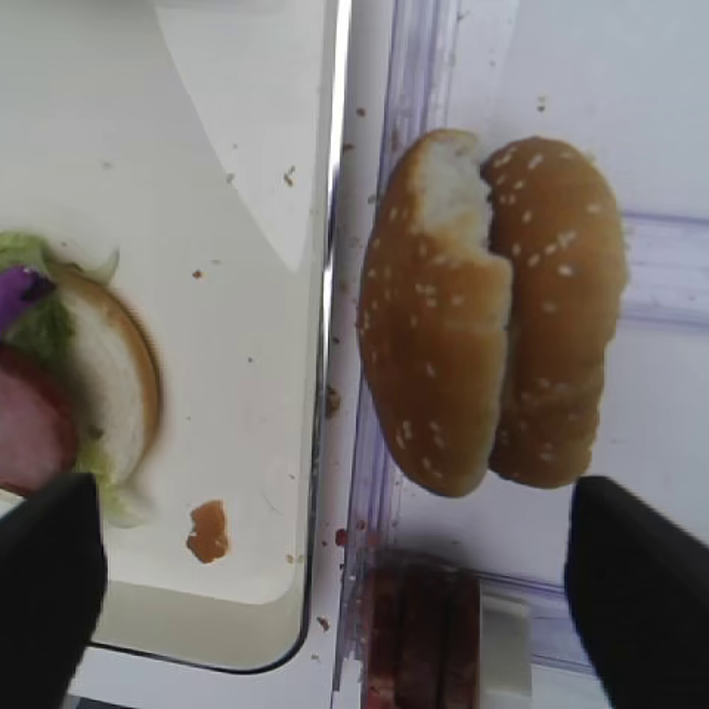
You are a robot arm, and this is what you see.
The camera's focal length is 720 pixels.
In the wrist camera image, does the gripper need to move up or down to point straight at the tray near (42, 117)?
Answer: Up
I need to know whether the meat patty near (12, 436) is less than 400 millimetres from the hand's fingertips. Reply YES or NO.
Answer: YES
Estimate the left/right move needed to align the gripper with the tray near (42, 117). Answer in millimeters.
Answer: Left by 93 millimetres
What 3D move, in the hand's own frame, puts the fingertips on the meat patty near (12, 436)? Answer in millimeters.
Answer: Left by 104 millimetres / down by 43 millimetres / forward by 108 millimetres
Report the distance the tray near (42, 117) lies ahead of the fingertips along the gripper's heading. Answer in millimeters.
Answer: Approx. 143 millimetres
